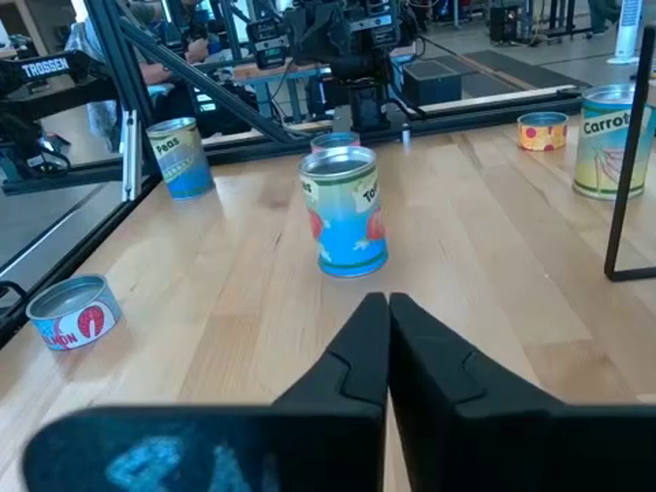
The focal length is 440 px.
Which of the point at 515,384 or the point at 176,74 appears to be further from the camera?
the point at 176,74

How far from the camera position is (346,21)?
1.634ft

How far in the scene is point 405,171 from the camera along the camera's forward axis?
59.2cm

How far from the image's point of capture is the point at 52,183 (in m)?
0.772

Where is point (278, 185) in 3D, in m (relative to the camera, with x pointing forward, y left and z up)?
(0.624, 0.069, 0.085)

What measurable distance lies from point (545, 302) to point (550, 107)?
0.487 meters

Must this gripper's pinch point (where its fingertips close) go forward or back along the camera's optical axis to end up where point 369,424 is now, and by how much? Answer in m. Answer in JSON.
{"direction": "back", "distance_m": 0.074}

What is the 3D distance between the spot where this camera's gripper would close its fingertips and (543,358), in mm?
215

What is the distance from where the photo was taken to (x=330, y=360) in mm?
72

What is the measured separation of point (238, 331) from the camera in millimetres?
356

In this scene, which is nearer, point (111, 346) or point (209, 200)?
point (111, 346)

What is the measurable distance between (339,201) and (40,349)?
28.3 cm

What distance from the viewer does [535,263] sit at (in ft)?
1.202

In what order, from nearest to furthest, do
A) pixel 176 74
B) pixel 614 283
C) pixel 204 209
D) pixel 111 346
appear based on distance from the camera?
pixel 614 283, pixel 111 346, pixel 204 209, pixel 176 74

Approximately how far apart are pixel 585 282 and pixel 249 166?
528mm

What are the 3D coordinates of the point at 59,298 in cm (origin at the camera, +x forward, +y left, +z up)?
(39.3, 23.3, -4.6)

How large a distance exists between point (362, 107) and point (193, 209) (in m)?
0.306

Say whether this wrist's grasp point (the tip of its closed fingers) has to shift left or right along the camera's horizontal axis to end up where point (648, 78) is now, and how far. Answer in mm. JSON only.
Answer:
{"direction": "right", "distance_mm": 178}

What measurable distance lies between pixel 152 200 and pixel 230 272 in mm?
290

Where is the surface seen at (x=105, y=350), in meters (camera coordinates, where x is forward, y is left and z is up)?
(0.364, 0.179, -0.085)

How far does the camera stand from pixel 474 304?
0.335 meters

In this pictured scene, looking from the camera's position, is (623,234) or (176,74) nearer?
(623,234)

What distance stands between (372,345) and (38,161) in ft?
2.929

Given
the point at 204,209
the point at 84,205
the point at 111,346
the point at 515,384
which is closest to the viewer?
the point at 515,384

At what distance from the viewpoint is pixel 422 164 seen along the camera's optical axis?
0.601 metres

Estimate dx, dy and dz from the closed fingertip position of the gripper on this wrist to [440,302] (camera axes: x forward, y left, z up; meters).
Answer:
(0.235, -0.073, -0.026)

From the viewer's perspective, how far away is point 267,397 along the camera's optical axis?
0.291m
